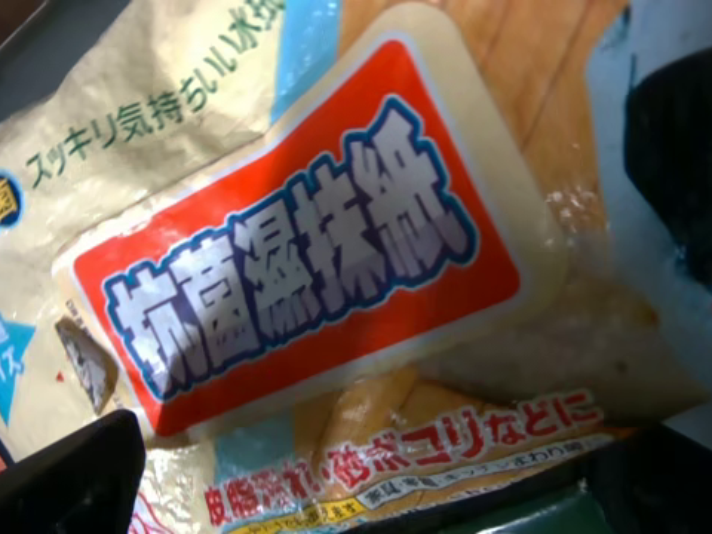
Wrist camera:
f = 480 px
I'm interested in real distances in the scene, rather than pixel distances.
The distance separating point (85, 117) and point (653, 306) is roughly 4.2 in.
Relative to the camera, point (554, 287) sits at a depth of 2.6 in.
The camera is separated from point (230, 503) by 3.8 in.
Looking through the camera, point (496, 146) is about 2.6 in away.
The distance of point (496, 146) from point (689, 307) is about 1.3 in.
Point (85, 117) appears at a camera distance of 3.9 in.
Taking depth into account, point (546, 209) and point (230, 503) are 3.2 in apart.
Looking through the camera, point (689, 307) is about 2.3 in away.
